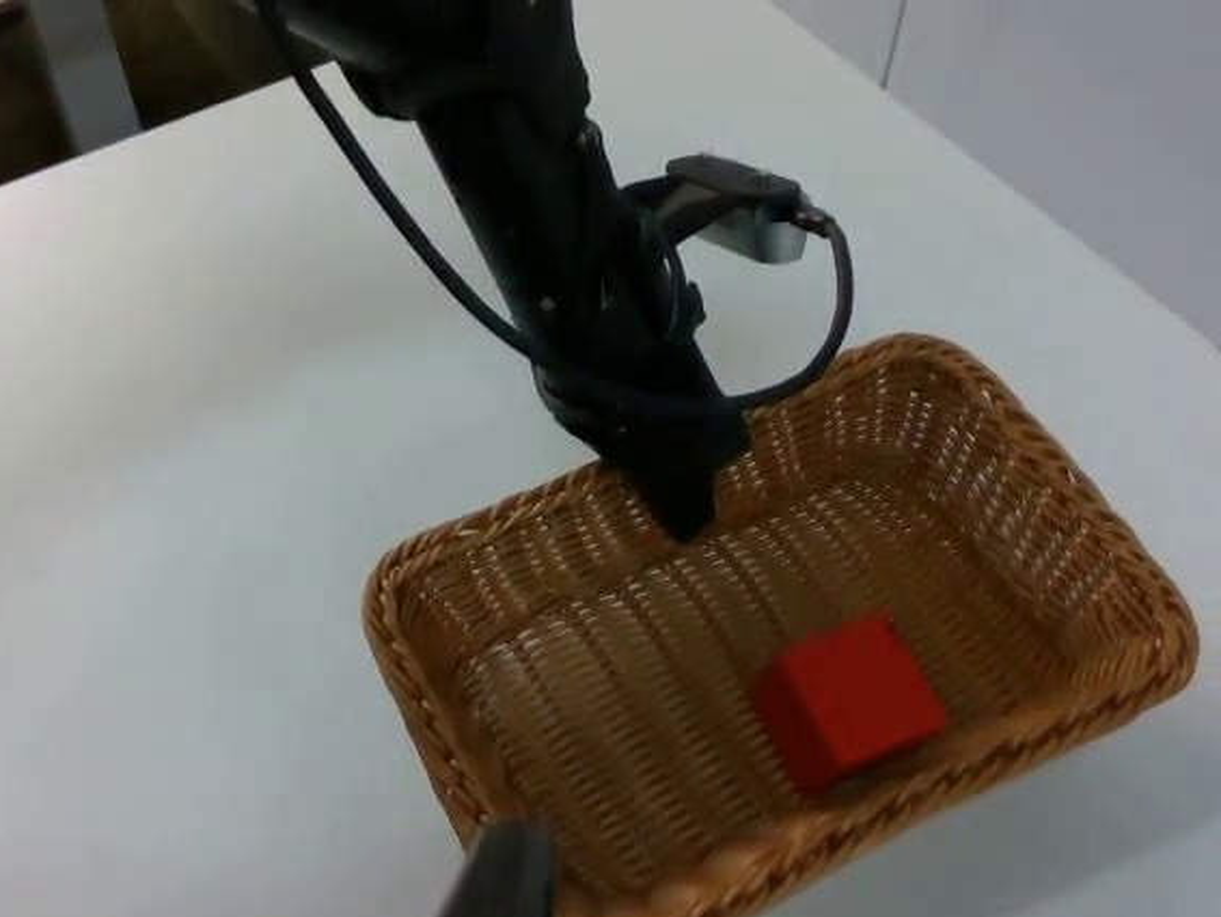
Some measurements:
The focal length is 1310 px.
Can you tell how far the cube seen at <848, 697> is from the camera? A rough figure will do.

Approx. 50 cm.

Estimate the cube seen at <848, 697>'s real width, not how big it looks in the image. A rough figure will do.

Approx. 7 cm.

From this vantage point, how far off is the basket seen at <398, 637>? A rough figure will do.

Approx. 51 cm.

